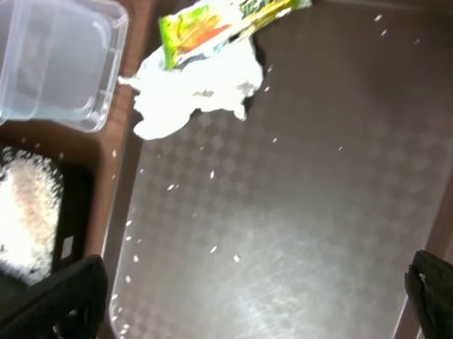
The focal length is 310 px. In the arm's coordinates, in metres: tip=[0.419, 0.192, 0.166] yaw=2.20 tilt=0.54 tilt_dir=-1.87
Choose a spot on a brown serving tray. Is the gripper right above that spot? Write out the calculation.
Brown serving tray: at (337, 191)
Where the gripper would land: (322, 210)
Gap right in the image: about 0.012 m
Gap up in the image: about 0.016 m
Image right, in the arm's axes = (cos(yaw), sin(yaw)) = (cos(2.20), sin(2.20)) = (-0.589, 0.808)
Image up, in the arm's axes = (-sin(yaw), cos(yaw)) = (-0.808, -0.589)
Move = gap right * image right + gap up * image up = 0.012 * (-0.589, 0.808) + 0.016 * (-0.808, -0.589) = (-0.020, 0.000) m
Goal = tip + move = (0.419, 0.192) + (-0.020, 0.000) = (0.399, 0.192) m
Length of the move = sqrt((-0.020)^2 + 0.000^2) = 0.02000 m
Lined up (within 0.02 m)? 0.02000 >= 0.02, so no
